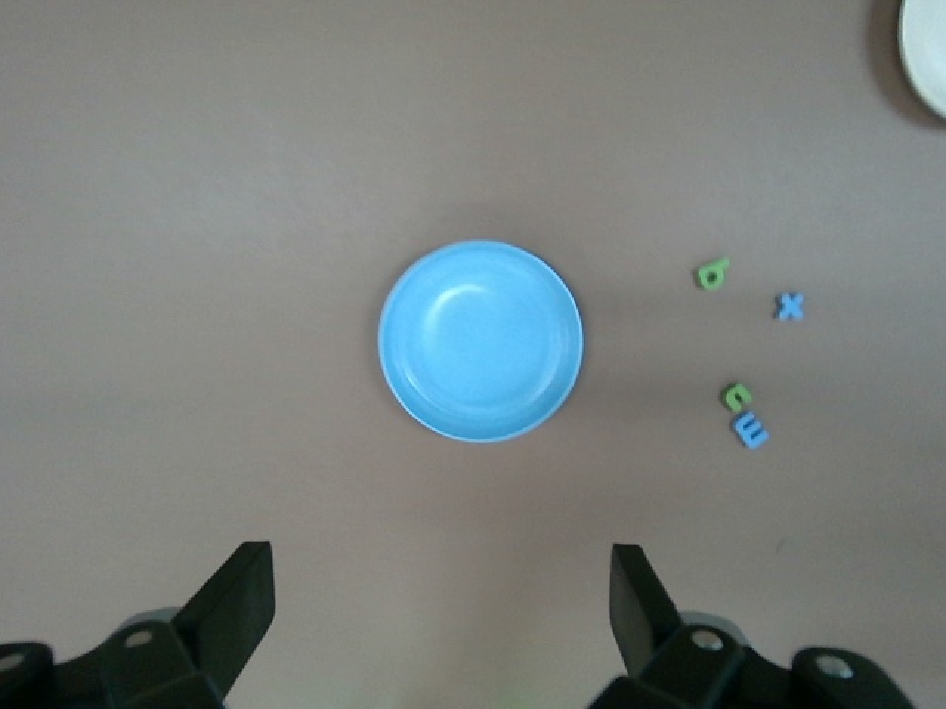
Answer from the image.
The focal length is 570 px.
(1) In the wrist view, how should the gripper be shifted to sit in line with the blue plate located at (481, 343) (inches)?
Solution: right: 0.5 / up: 1.7
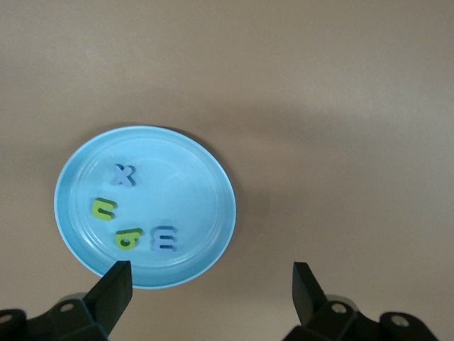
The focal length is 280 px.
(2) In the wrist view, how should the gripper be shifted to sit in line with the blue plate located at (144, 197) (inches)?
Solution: left: 3.6 / up: 0.8
